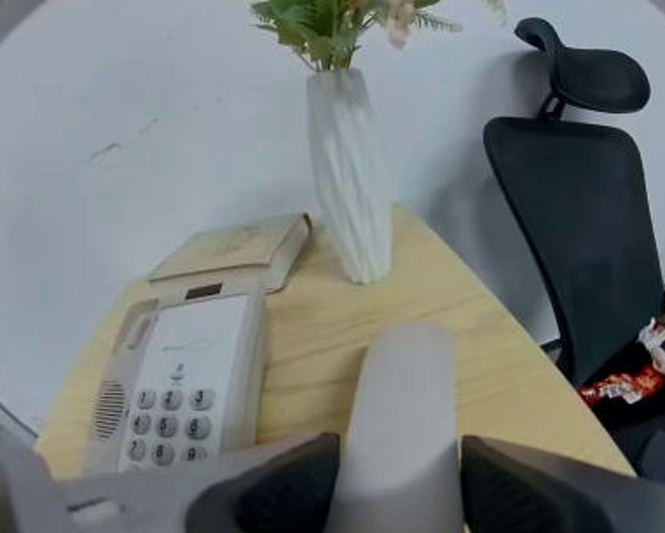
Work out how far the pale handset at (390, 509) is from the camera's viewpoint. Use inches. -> 2.7
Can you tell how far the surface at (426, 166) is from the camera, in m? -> 0.498
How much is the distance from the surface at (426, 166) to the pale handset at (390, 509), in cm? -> 54.4
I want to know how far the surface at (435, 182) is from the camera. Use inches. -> 20.3
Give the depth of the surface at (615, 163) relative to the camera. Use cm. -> 37.0
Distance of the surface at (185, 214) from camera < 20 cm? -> No
